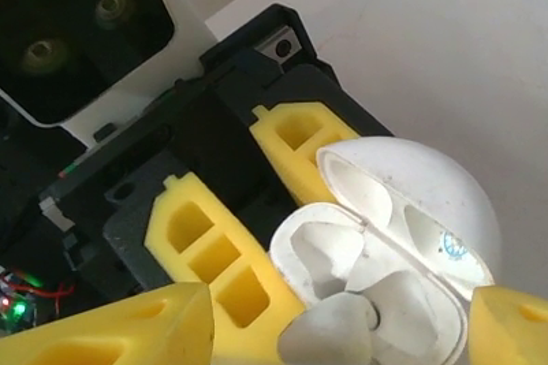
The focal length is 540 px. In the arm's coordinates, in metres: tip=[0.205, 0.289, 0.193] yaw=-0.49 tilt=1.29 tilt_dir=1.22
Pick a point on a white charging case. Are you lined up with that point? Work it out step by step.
White charging case: pixel (407, 315)
Where the gripper would land if it went straight down: (349, 318)
Gap right in the picture ≈ 0.007 m
Gap up in the picture ≈ 0.004 m
Picture right, in the arm's axes = (cos(yaw), sin(yaw)) = (cos(-0.49), sin(-0.49)) = (0.882, -0.471)
Picture up, in the arm's axes = (-sin(yaw), cos(yaw)) = (0.471, 0.882)
Move = gap right × picture right + gap up × picture up = 0.007 × (0.882, -0.471) + 0.004 × (0.471, 0.882) = (0.008, 0.000) m
New position = tip + move = (0.205, 0.289) + (0.008, 0.000) = (0.213, 0.289) m
Length of the move = √(0.008² + 0.000²) = 0.008 m
Lined up (within 0.02 m)? 0.008 < 0.02, so yes
